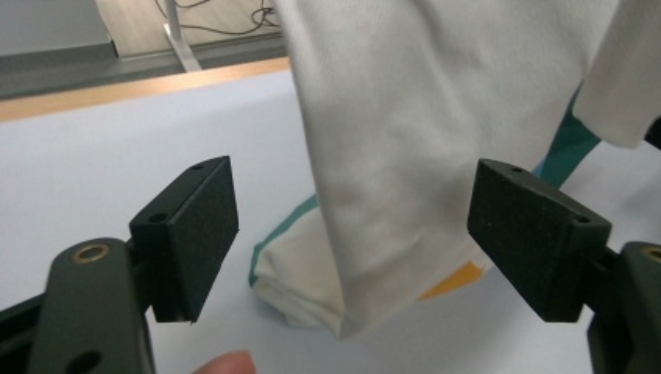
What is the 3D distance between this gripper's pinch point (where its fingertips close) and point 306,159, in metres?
0.246

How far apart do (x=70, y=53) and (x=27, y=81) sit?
0.191 metres

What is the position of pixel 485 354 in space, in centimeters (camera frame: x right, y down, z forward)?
(11.5, 12.4, 24.8)

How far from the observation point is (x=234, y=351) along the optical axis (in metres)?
0.223

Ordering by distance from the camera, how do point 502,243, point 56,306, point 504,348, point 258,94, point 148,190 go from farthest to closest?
point 258,94 → point 148,190 → point 504,348 → point 502,243 → point 56,306

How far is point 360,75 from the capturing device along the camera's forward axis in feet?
0.339

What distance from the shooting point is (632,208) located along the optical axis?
38.5 cm

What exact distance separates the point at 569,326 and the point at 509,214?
0.851 ft

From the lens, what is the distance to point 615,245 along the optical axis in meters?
0.341

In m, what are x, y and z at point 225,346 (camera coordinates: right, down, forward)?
(-0.070, 0.106, 0.224)

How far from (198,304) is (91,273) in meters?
0.025

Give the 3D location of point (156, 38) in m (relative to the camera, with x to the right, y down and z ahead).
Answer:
(-0.855, -0.733, 1.650)

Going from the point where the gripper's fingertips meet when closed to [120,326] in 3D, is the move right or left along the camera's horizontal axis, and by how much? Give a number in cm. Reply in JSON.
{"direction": "left", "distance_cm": 4.3}

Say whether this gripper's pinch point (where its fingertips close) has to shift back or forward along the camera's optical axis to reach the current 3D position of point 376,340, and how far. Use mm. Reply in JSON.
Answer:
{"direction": "forward", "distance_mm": 132}

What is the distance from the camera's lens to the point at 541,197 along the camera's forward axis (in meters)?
0.081

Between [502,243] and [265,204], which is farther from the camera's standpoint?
[265,204]

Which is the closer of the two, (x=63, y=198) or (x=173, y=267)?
(x=173, y=267)

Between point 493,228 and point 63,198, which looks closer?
point 493,228

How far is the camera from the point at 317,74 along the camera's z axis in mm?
93

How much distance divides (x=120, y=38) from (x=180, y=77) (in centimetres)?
153.5

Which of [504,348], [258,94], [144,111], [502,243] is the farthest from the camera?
[258,94]

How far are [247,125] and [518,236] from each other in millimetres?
327

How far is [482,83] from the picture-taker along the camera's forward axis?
0.436ft

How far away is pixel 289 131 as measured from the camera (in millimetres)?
375

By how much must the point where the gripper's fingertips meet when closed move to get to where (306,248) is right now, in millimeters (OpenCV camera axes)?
(-25, 37, 102)

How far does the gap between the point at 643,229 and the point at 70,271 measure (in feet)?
1.610

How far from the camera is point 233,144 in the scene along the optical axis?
0.349m
